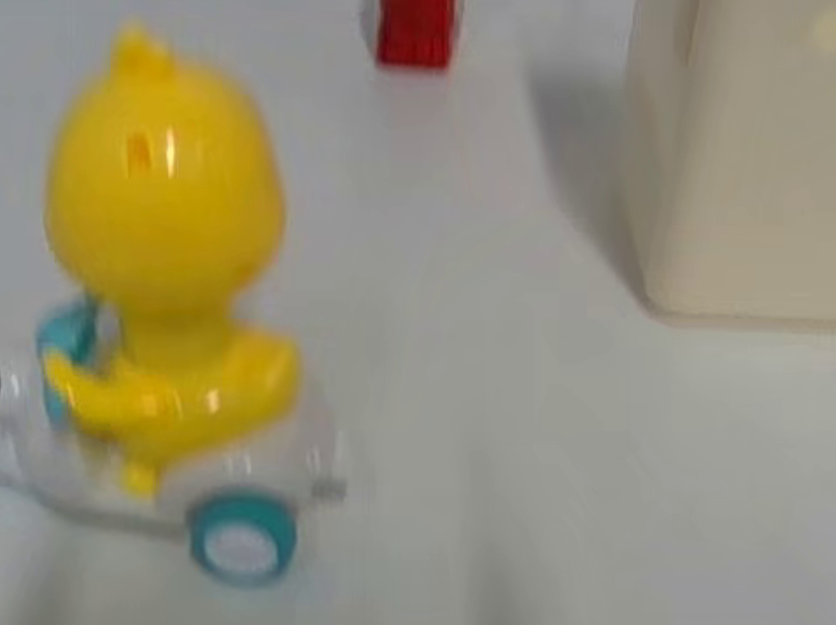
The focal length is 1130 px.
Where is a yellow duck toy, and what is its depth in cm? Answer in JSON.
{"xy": [167, 216], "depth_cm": 22.8}
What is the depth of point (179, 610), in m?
0.27
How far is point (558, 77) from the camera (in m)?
0.52
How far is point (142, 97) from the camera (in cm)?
22.5
